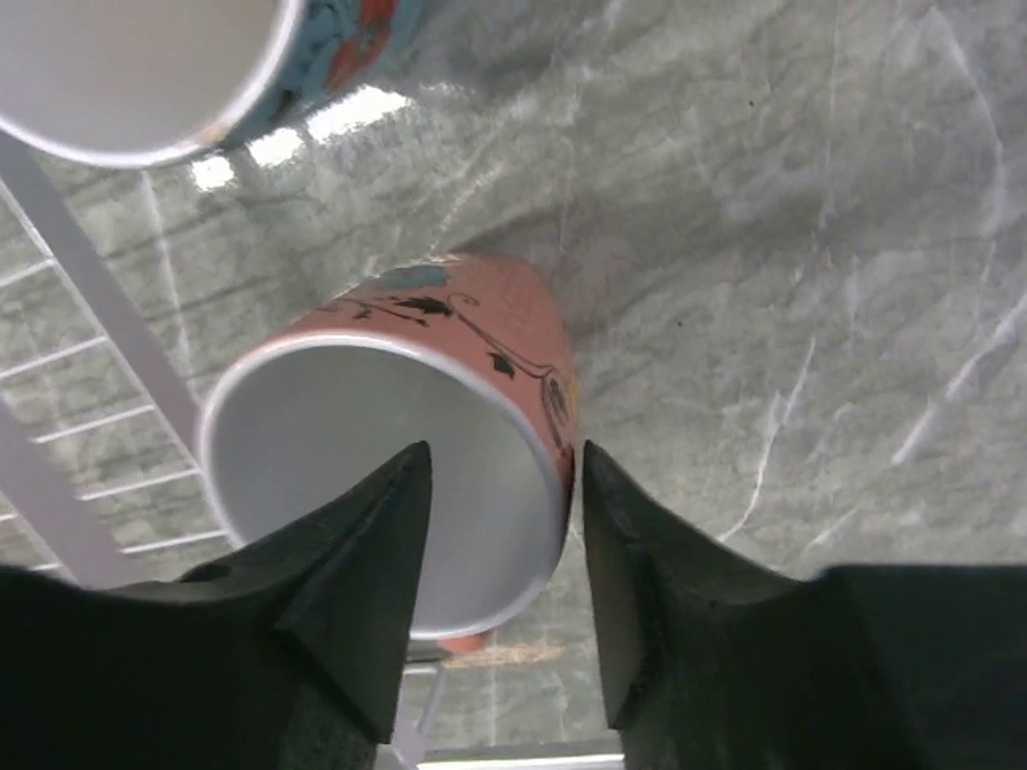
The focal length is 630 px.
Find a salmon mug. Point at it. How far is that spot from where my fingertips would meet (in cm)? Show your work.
Where the fingertips would meet: at (502, 460), depth ≈ 14.9 cm
Salmon mug: at (446, 352), depth ≈ 11.7 cm
Forward = object depth - fingertip depth = 11.7 - 14.9 = -3.2 cm
Right of the fingertips ≈ -0.9 cm
Down from the fingertips ≈ -2.4 cm
Distance = √(forward² + right² + down²) = √((-3.2)² + (-0.9)² + (-2.4)²) = 4.1 cm
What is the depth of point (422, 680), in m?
0.323
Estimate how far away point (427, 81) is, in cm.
19.1
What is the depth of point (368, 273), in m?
0.224
